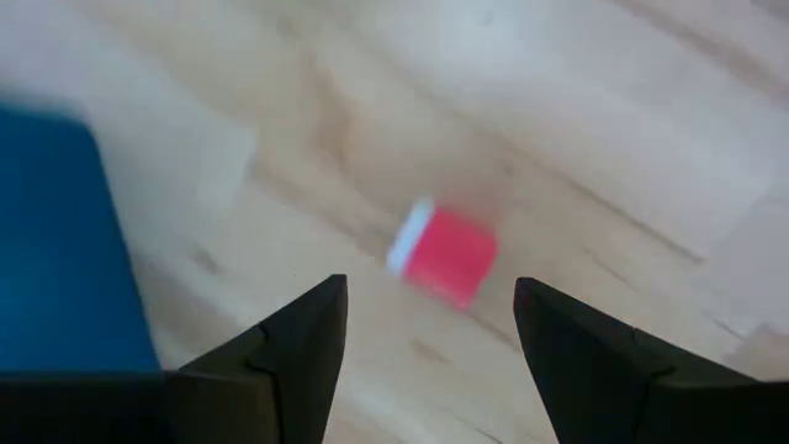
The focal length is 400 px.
<question>How far off are the gripper fingertips from the pink charger?</question>
<answer>0.036 metres</answer>
